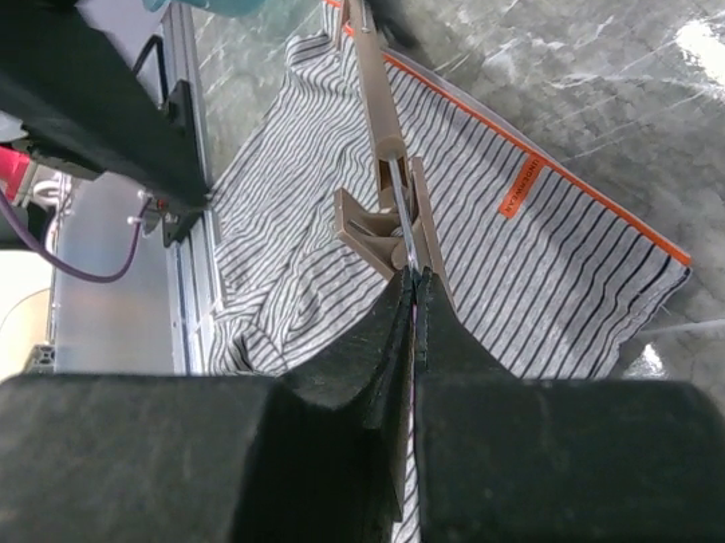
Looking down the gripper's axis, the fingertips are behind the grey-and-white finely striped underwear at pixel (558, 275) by 3.9 cm.
